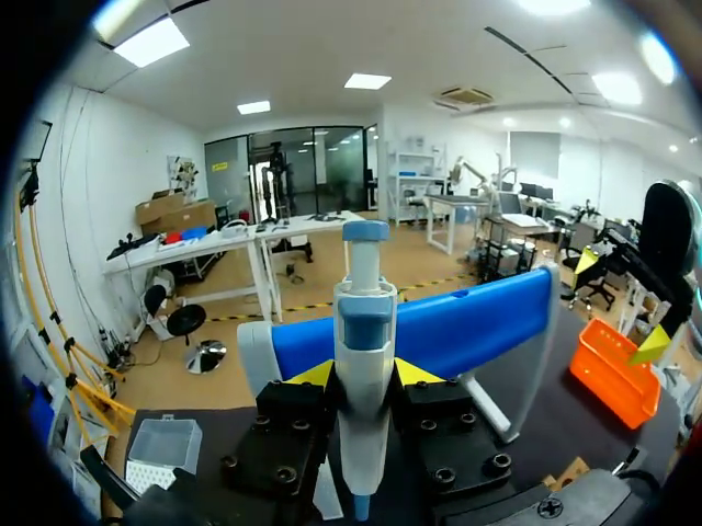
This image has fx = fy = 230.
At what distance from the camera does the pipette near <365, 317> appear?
about 0.090 m
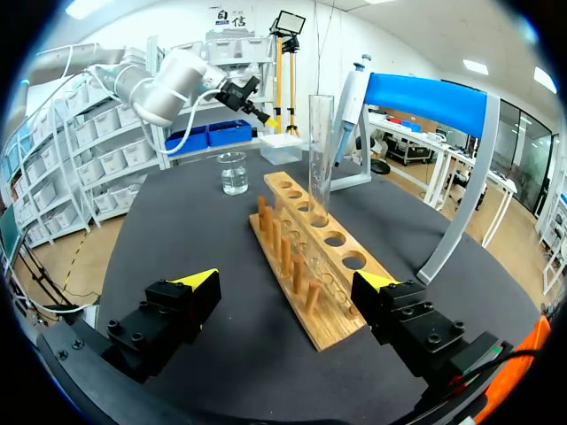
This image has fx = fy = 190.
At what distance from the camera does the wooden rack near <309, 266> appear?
about 0.227 m
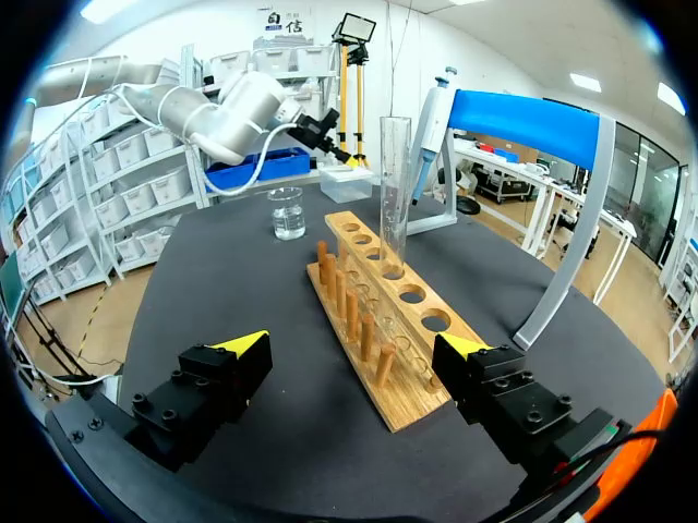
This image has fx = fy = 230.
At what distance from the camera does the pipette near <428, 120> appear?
about 0.278 m
